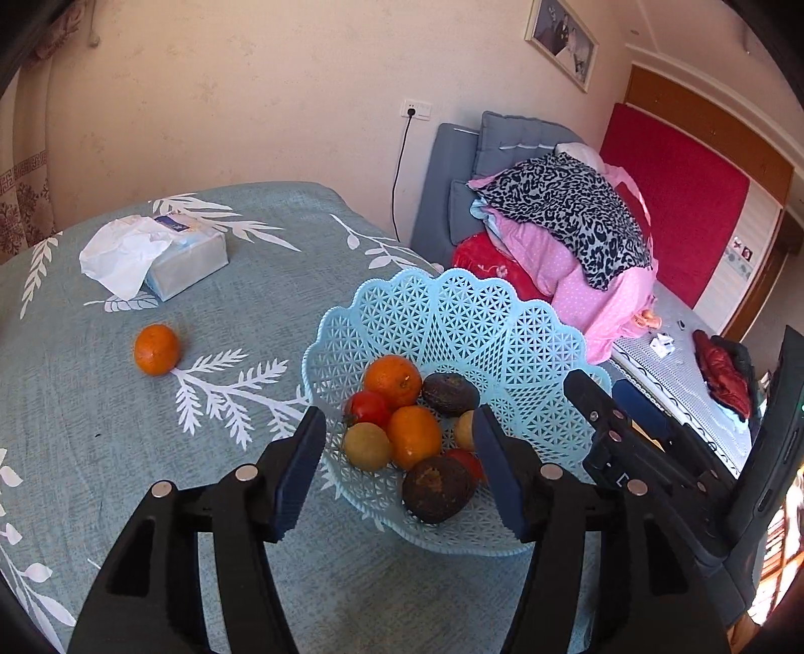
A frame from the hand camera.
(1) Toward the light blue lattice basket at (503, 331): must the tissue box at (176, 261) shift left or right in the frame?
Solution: right
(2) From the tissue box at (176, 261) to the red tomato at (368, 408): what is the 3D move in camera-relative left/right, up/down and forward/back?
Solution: right by 8 inches, down by 4 inches, back by 2 inches
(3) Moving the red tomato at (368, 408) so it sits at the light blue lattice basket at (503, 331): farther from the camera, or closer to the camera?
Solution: farther
